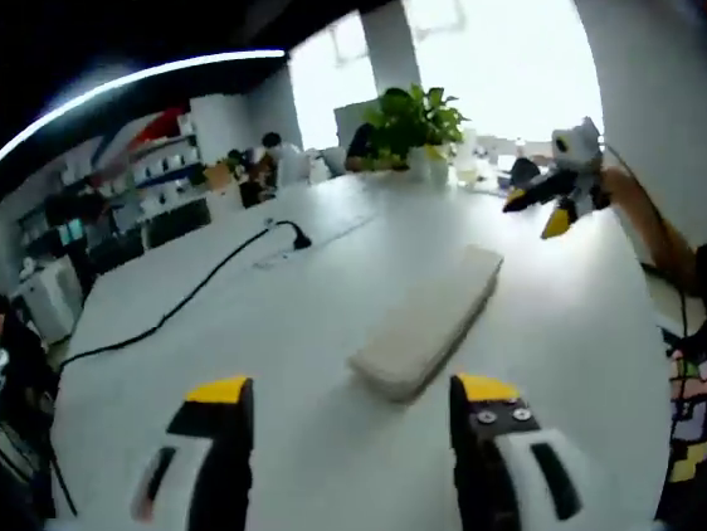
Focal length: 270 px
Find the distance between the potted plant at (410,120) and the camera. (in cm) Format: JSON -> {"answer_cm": 84.7}
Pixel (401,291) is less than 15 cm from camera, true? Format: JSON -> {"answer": false}
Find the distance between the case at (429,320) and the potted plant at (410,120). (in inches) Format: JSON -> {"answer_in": 33.8}
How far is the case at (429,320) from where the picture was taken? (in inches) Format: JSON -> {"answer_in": 9.1}
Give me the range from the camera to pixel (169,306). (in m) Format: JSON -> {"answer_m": 0.364}
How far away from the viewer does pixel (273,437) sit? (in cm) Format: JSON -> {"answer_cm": 16.3}
